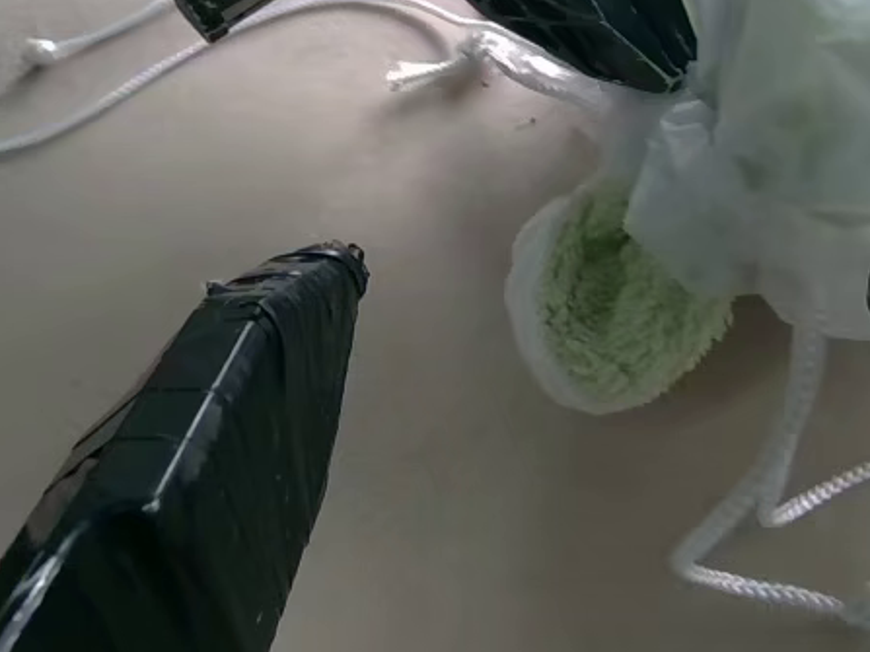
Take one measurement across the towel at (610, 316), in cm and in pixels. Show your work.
Actual size ≈ 4.0 cm
Edges: (525, 223), (672, 384)
Apparent size = √((672 − 525)² + (384 − 223)²) = 218 px
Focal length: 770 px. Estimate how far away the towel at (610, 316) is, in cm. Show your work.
Distance from the camera = focal length × actual size / apparent size = 770 × 4.0 / 218 = 14.1 cm
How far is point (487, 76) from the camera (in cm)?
22.6
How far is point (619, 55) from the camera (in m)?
0.14
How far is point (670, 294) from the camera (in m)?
0.13
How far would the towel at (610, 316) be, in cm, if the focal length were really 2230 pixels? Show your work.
Distance from the camera = focal length × actual size / apparent size = 2230 × 4.0 / 218 = 40.9 cm
